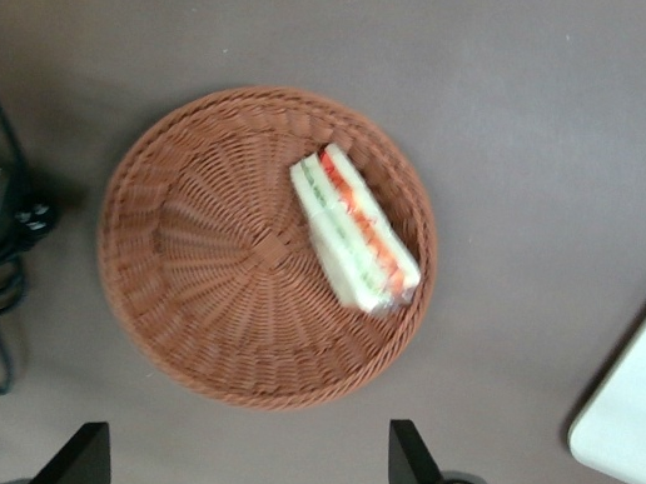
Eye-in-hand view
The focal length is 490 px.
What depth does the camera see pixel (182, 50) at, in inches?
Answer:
16.4 in
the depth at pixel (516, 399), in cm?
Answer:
51.4 cm
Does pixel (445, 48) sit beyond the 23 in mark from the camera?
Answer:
No
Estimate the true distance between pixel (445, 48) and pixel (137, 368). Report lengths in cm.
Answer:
43.2 cm
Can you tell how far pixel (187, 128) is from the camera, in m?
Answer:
0.395 m
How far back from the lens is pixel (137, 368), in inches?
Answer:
19.8 in
